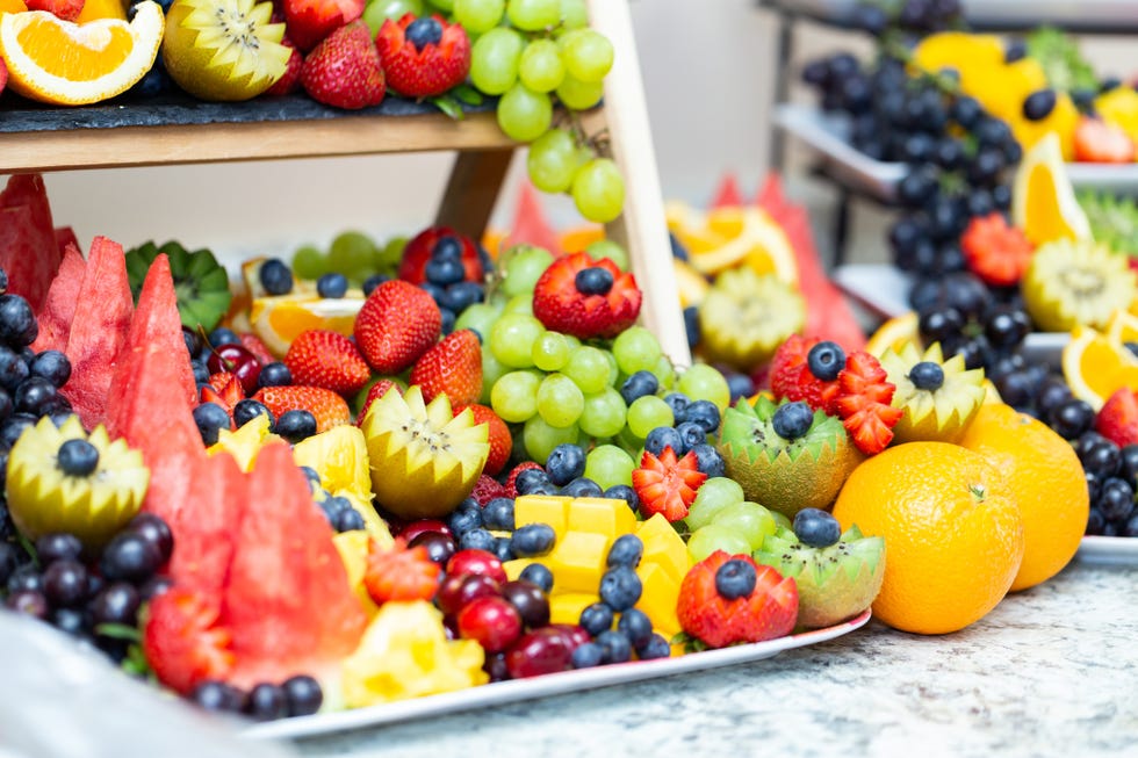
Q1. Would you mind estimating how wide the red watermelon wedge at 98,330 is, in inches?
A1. approximately 1.9 in

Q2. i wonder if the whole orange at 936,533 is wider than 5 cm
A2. yes

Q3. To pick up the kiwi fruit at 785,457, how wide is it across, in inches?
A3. approximately 2.3 in

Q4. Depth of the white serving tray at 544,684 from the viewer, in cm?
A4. approximately 68.0 cm

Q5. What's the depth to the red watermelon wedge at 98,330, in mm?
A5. approximately 775 mm

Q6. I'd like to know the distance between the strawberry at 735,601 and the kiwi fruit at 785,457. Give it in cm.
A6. approximately 9.9 cm

